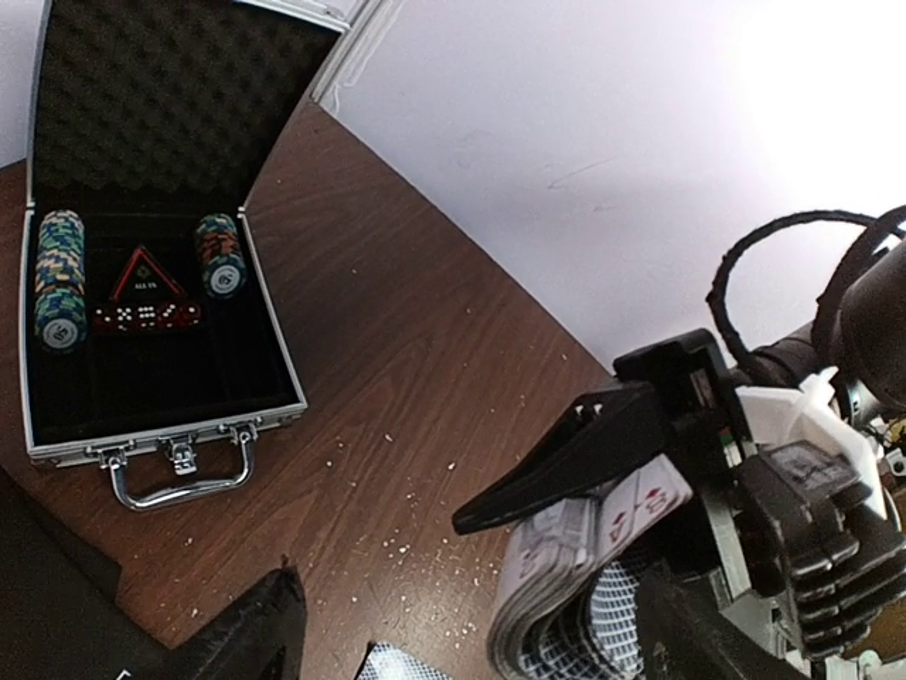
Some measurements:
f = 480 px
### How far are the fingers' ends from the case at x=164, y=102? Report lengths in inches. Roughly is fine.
14

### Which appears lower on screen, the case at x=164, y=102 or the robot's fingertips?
the robot's fingertips

